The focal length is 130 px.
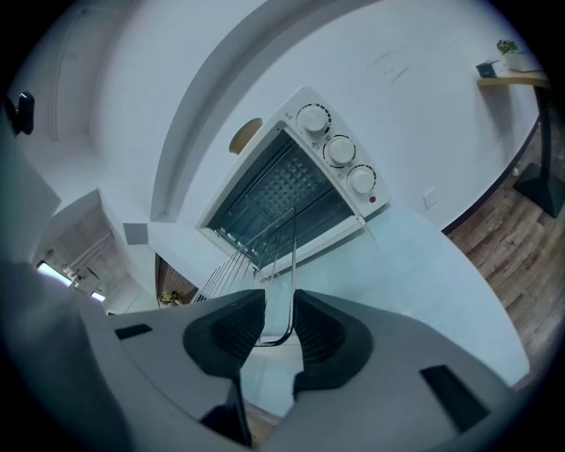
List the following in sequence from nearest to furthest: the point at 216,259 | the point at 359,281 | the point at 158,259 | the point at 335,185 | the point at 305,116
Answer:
1. the point at 305,116
2. the point at 359,281
3. the point at 335,185
4. the point at 216,259
5. the point at 158,259

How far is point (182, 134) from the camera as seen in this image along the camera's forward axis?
1.652 feet

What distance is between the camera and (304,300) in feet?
0.268

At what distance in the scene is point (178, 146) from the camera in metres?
0.549

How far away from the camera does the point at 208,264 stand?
1.022 m

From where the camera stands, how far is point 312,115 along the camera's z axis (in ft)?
0.500

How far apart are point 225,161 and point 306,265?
61.4cm

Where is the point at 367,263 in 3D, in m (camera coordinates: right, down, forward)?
(0.141, 0.064, 0.191)

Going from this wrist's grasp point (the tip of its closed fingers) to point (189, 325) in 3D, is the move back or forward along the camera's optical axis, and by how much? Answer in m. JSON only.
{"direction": "back", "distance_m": 0.061}

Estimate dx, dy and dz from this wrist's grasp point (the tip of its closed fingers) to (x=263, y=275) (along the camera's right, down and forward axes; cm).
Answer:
(-4.5, 9.8, 26.6)

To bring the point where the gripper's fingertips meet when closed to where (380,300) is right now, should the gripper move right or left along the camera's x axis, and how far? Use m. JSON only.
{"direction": "right", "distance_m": 0.137}

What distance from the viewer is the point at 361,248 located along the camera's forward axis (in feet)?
0.721

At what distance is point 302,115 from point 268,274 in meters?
0.367

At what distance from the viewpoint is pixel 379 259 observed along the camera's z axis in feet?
0.586

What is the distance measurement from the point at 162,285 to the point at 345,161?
11.683 feet

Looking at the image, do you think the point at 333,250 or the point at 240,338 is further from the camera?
the point at 333,250

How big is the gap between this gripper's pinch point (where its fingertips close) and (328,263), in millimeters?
185

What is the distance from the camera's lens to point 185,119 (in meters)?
0.445

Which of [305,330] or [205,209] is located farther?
[205,209]

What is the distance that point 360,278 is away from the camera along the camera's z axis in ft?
0.602

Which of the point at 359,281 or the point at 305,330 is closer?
the point at 305,330

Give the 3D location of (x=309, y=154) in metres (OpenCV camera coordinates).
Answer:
(0.046, -0.115, 0.201)

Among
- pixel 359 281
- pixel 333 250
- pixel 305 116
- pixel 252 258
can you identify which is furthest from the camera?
pixel 252 258

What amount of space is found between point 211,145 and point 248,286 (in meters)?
0.679

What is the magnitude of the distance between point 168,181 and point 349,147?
994mm

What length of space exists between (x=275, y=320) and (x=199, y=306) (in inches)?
9.91

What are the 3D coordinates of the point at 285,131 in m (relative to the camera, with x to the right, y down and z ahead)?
(0.007, -0.155, 0.196)
